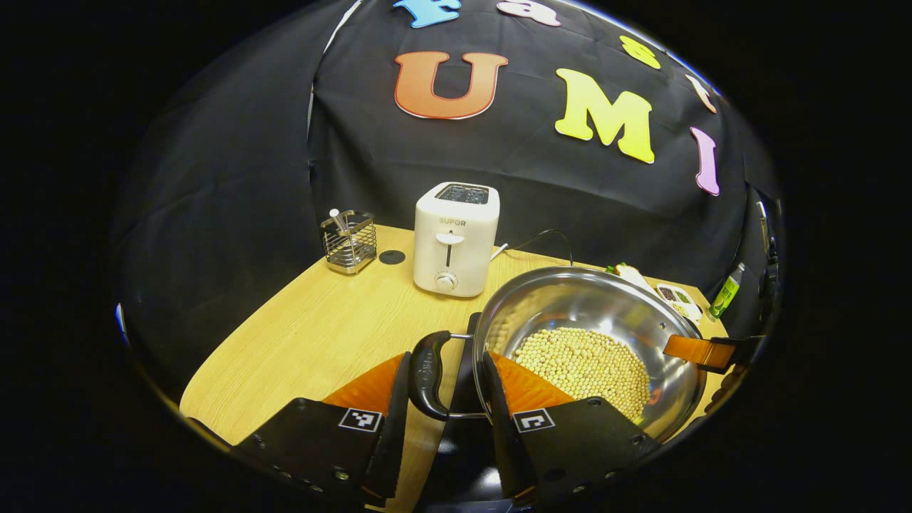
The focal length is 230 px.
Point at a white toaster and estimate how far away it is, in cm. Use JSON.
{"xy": [457, 209], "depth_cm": 30.4}
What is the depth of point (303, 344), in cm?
22.7
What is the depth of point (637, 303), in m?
0.22
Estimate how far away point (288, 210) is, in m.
0.54
